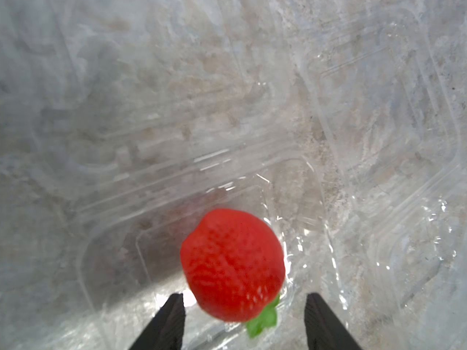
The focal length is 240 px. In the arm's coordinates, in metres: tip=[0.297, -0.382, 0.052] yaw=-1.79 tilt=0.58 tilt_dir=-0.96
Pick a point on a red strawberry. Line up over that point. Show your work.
Red strawberry: pixel (233, 264)
Where the gripper would land: (245, 302)
Error right in the picture ≈ -0.006 m
Error up in the picture ≈ 0.016 m
Picture right, in the arm's axes = (cos(yaw), sin(yaw)) = (cos(-1.79), sin(-1.79)) = (-0.217, -0.976)
Picture up, in the arm's axes = (-sin(yaw), cos(yaw)) = (0.976, -0.217)
Move = error right * picture right + error up * picture up = -0.006 * (-0.217, -0.976) + 0.016 * (0.976, -0.217) = (0.017, 0.002) m
Goal = tip + move = (0.297, -0.382) + (0.017, 0.002) = (0.314, -0.380) m
Length of the move = sqrt(0.017^2 + 0.002^2) = 0.017 m
Lined up before the move (within 0.02 m)? 0.017 < 0.02, so yes
